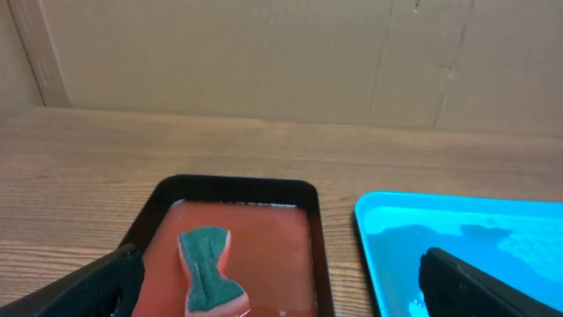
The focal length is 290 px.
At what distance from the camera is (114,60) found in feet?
1.921

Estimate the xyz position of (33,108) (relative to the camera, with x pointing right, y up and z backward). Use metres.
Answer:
(-0.545, 0.110, -0.617)

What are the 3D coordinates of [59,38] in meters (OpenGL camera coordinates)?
(-0.451, 0.243, -0.568)

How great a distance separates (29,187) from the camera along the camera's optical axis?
38.1 cm

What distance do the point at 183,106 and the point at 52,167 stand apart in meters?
0.272

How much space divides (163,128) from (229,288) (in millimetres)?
411

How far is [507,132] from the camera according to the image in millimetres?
617

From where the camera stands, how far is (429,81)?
576 millimetres

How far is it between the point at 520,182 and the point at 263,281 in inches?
17.26

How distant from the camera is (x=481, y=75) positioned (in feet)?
1.850

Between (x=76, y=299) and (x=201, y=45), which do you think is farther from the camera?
(x=201, y=45)

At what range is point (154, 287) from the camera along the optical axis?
0.845 ft

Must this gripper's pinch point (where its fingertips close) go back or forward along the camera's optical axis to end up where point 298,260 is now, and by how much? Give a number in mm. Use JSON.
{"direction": "forward", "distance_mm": 197}

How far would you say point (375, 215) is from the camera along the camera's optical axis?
0.362 metres

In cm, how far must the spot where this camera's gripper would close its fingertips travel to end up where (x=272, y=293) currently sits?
18.6

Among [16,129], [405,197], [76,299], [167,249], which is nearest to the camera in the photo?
[76,299]

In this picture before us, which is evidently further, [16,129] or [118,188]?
[16,129]

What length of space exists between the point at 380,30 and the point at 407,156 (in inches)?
9.54

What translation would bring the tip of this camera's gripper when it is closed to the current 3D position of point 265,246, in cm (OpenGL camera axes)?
(-1.8, -5.9, -21.1)

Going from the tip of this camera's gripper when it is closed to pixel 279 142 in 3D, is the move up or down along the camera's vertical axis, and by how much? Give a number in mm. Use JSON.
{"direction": "up", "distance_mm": 65}

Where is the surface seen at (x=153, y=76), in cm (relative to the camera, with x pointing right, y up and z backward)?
(-27.3, 17.5, -59.8)

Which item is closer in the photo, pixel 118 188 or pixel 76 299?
pixel 76 299

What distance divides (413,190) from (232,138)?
1.049 feet

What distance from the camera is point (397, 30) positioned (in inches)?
21.03

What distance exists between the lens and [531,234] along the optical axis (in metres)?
0.344

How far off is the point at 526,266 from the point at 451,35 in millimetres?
422

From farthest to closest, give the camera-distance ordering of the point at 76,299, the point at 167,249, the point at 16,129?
the point at 16,129 → the point at 167,249 → the point at 76,299
